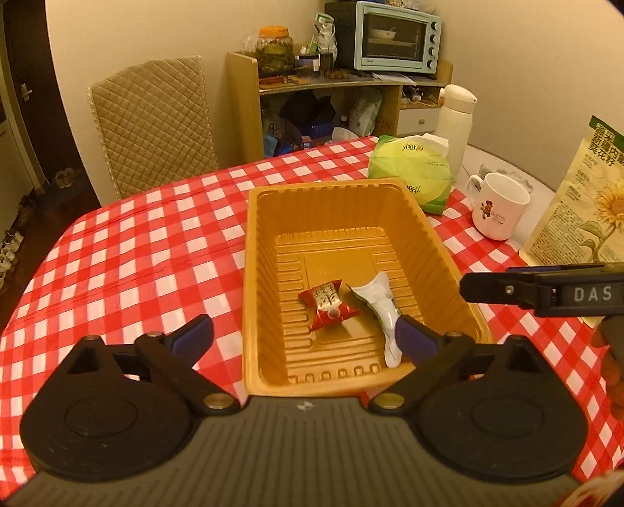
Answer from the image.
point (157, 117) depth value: 88.2 centimeters
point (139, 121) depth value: 85.2 centimeters
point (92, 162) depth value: 101.2 centimeters
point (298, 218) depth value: 40.0 centimeters
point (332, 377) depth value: 26.2 centimeters
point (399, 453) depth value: 4.3 centimeters
